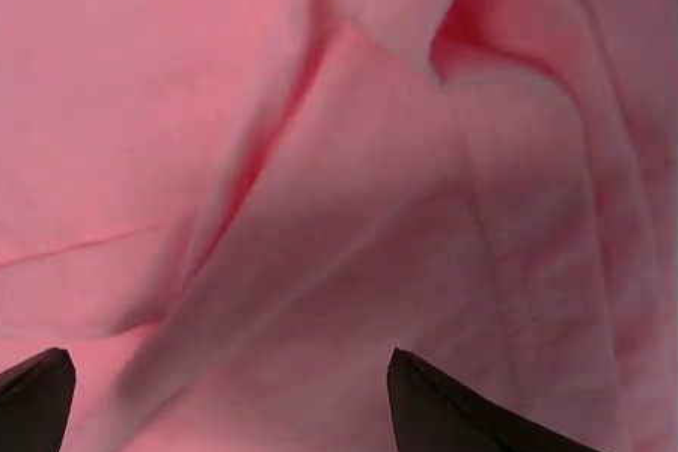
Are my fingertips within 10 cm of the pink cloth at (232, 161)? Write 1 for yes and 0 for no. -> 1
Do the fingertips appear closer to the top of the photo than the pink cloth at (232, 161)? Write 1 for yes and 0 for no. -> 0
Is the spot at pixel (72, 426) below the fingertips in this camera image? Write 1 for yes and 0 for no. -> 1
